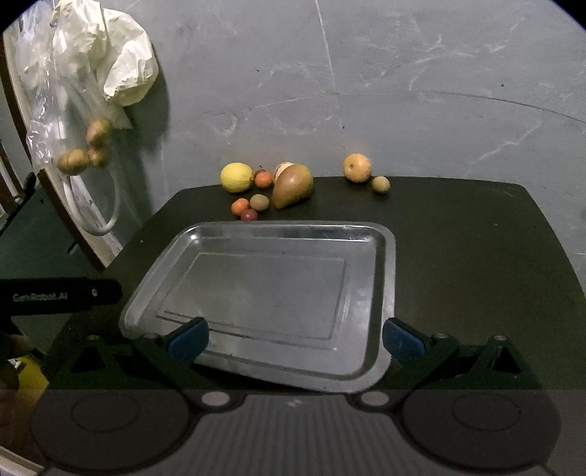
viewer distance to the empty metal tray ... 26.2 cm.
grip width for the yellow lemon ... 6.0 cm.
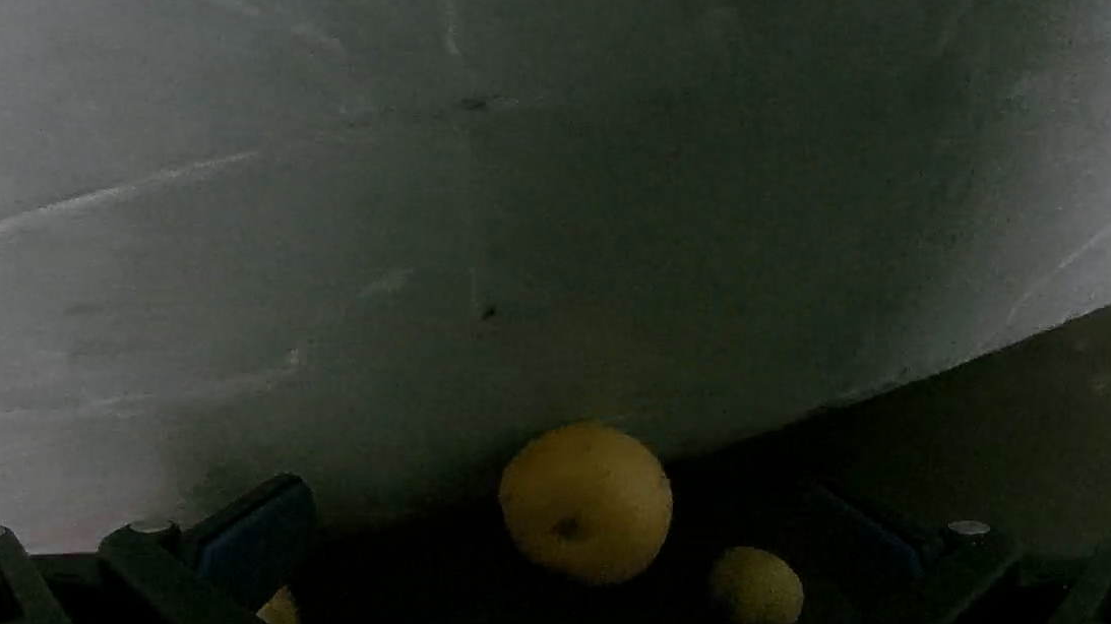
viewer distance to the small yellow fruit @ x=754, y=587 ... 19.3 cm.
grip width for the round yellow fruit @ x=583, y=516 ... 4.9 cm.
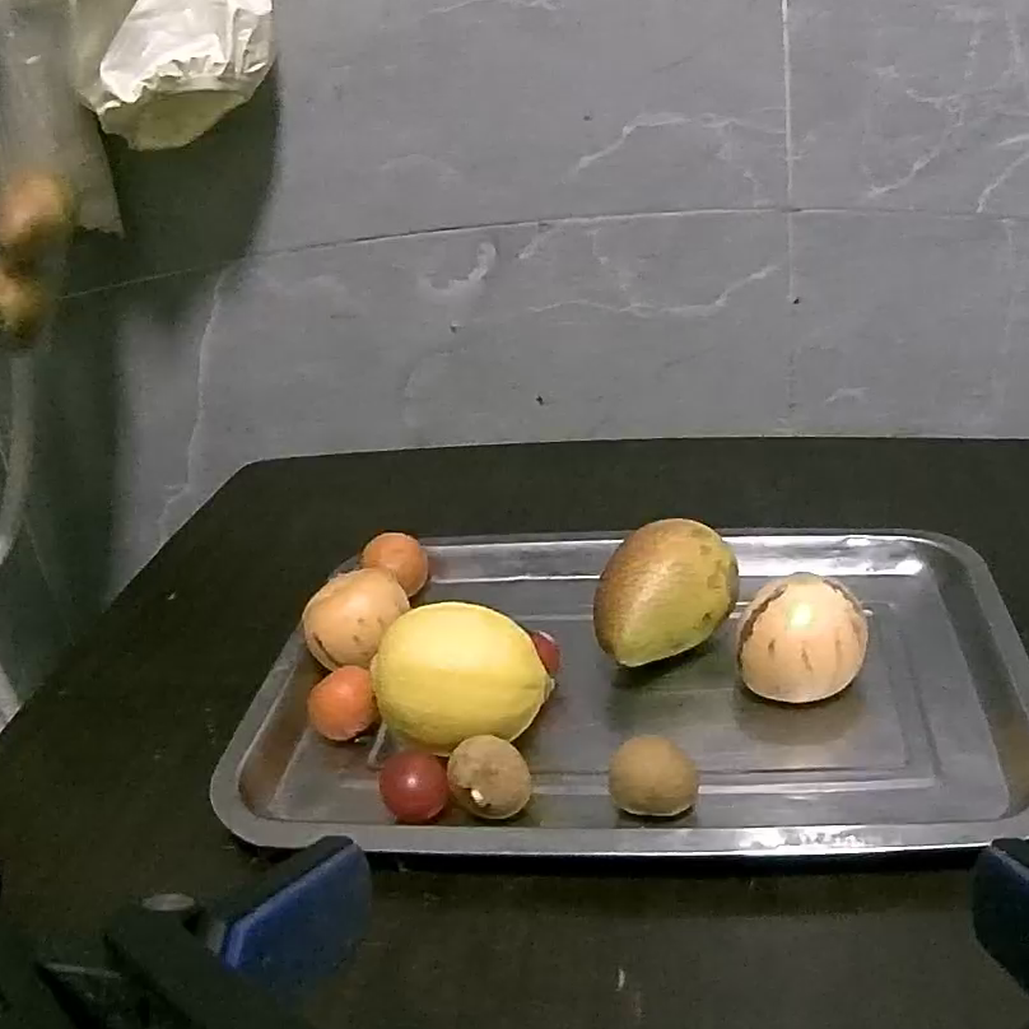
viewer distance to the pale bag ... 39.3 cm.
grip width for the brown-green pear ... 6.0 cm.
